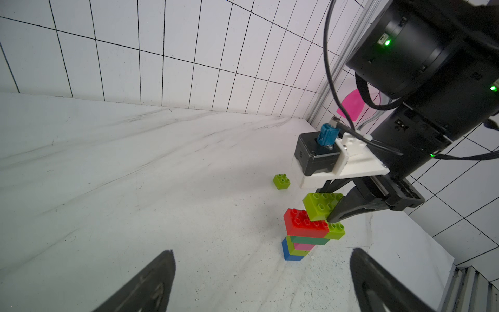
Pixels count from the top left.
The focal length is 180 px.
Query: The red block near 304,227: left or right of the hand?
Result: For the red block near 304,227, it's right.
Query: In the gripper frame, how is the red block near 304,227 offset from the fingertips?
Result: It's 6.6 centimeters to the right, 10.9 centimeters down and 11.8 centimeters forward in the gripper's frame.
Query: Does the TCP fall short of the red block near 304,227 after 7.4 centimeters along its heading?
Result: Yep
